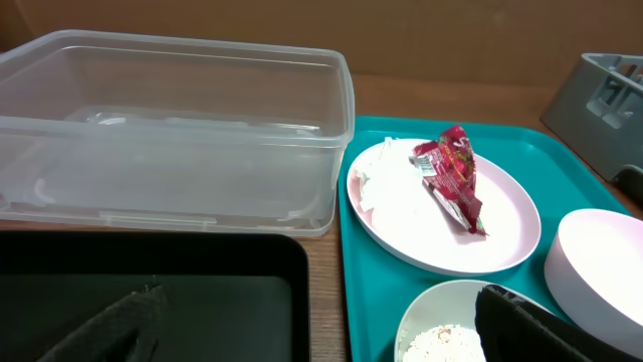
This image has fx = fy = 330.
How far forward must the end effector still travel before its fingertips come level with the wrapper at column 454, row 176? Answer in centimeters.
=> 23.9cm
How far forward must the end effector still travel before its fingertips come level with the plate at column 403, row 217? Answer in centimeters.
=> 19.9cm
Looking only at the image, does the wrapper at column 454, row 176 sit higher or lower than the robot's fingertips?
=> higher
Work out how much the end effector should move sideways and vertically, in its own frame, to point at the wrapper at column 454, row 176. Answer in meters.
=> 0.138m to the right and 0.073m down
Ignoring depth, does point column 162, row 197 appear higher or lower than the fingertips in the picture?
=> higher
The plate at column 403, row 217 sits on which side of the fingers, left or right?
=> right
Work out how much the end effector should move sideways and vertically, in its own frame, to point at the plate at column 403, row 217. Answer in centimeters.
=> 7.9cm to the right and 9.8cm down
